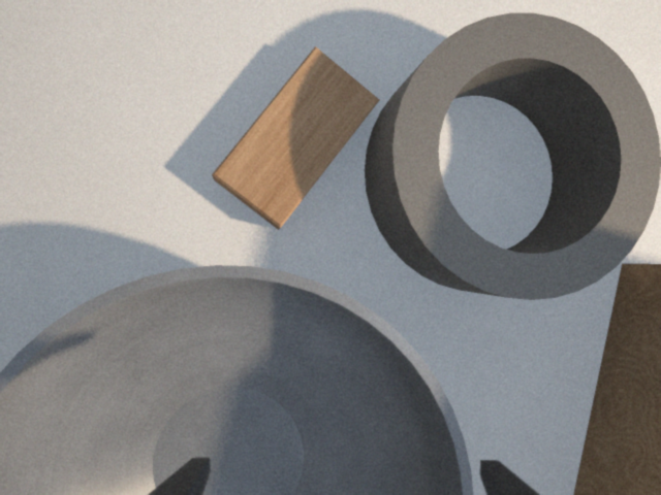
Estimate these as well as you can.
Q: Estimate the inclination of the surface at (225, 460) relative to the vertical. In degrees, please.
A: 90 degrees.
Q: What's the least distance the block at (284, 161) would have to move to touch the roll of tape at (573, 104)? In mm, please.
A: 4 mm.
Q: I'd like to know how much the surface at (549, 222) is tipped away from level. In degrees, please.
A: 90 degrees.
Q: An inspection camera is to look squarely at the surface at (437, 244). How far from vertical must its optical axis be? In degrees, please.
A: 0 degrees.
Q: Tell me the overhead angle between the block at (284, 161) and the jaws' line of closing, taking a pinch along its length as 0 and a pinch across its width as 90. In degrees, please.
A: 52 degrees.
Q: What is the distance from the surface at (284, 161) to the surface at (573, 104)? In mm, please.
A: 125 mm.
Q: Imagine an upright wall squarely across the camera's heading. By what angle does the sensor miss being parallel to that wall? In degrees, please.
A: 81 degrees.
